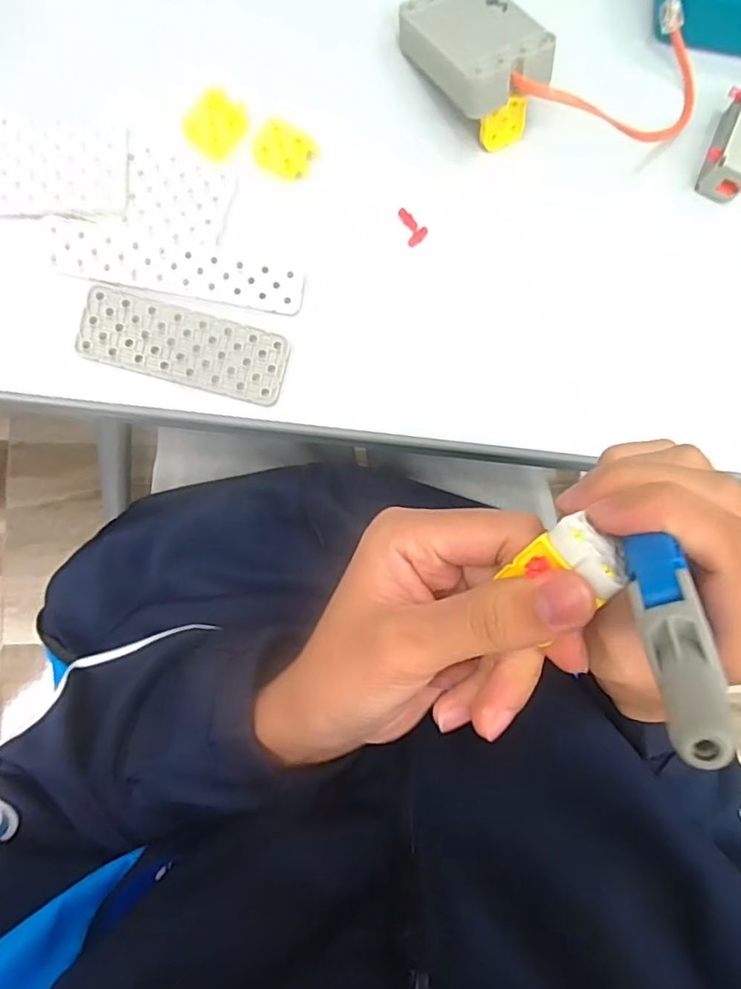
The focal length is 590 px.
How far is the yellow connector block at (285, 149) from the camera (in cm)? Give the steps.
Endpoints: (255, 135), (311, 164)
True span: about 3.3 cm
Apparent span = sqrt((311 - 255)^2 + (164 - 135)^2) = 63 px
Depth = focal length * true span / apparent span = 590 * 3.3 / 63 = 30.9 cm
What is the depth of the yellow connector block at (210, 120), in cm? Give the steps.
Endpoints: (237, 101), (198, 151)
True span: about 3.3 cm
Apparent span = sqrt((237 - 198)^2 + (151 - 101)^2) = 63 px
Depth = focal length * true span / apparent span = 590 * 3.3 / 63 = 30.9 cm
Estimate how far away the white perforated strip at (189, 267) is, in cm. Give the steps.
Endpoints: (45, 237), (304, 287)
True span: about 13.2 cm
Apparent span = sqrt((304 - 45)^2 + (287 - 237)^2) = 264 px
Depth = focal length * true span / apparent span = 590 * 13.2 / 264 = 29.5 cm
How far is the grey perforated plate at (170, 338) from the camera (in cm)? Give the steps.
Endpoints: (80, 318), (285, 373)
True span: about 10.6 cm
Apparent span = sqrt((285 - 80)^2 + (373 - 318)^2) = 212 px
Depth = focal length * true span / apparent span = 590 * 10.6 / 212 = 29.5 cm
